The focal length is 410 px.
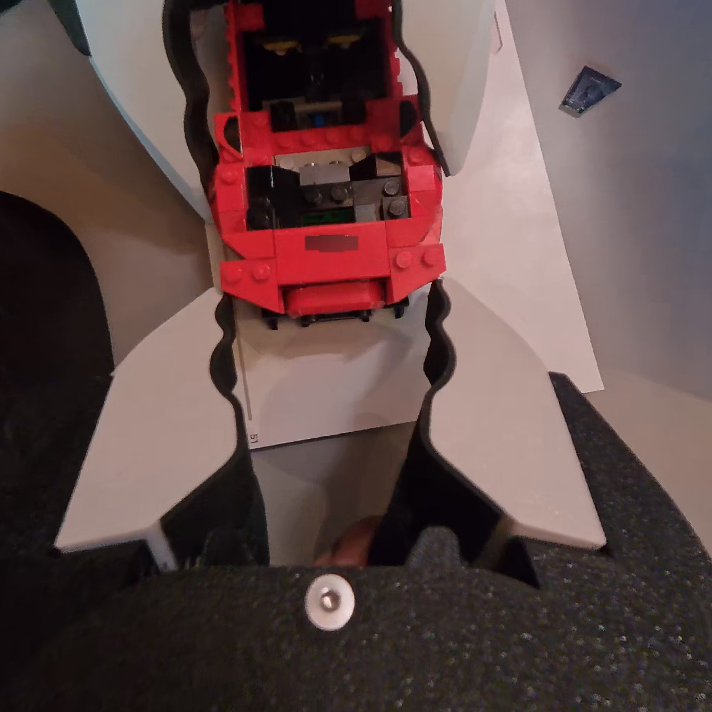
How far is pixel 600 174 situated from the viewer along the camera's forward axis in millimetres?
153

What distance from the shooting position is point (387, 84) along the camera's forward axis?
0.13m

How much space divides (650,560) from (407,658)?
38mm

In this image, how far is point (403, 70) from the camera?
0.493ft

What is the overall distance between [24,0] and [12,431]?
0.558 feet

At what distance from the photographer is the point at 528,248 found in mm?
152

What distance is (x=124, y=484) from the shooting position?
2.67 inches

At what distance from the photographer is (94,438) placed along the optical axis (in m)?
0.07

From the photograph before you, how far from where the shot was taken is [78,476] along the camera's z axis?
0.07m

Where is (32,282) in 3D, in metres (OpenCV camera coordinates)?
(-0.109, -0.025, 0.131)

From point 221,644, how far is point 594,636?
0.139ft

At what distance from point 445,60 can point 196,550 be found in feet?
0.40

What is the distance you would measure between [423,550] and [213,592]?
28 millimetres

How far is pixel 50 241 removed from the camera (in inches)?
5.40

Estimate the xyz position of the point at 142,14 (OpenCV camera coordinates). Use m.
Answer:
(-0.053, -0.085, 0.092)

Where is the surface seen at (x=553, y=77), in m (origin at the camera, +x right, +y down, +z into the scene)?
(0.076, -0.108, 0.153)

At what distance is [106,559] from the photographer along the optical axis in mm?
59
